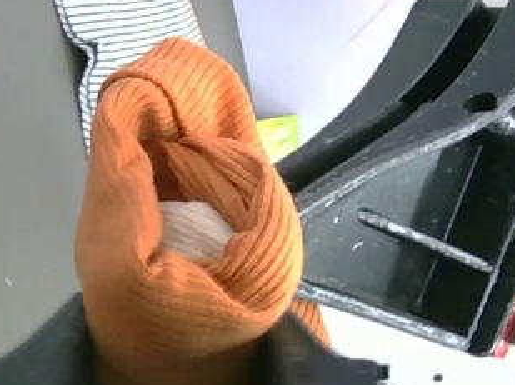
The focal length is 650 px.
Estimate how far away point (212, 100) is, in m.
0.138
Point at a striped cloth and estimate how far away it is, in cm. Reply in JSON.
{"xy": [117, 5], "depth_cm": 53.0}
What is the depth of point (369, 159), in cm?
15.8
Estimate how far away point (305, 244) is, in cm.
15.4
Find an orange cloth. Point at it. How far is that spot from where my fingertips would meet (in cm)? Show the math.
Where the fingertips would meet: pixel (176, 306), depth ≈ 14.9 cm
Orange cloth: pixel (175, 322), depth ≈ 10.7 cm
Forward = object depth - fingertip depth = 10.7 - 14.9 = -4.2 cm
Right of the fingertips ≈ 0.0 cm
Down from the fingertips ≈ -0.3 cm
Distance = sqrt(forward^2 + right^2 + down^2) = sqrt((-4.2)^2 + 0.0^2 + (-0.3)^2) = 4.2 cm
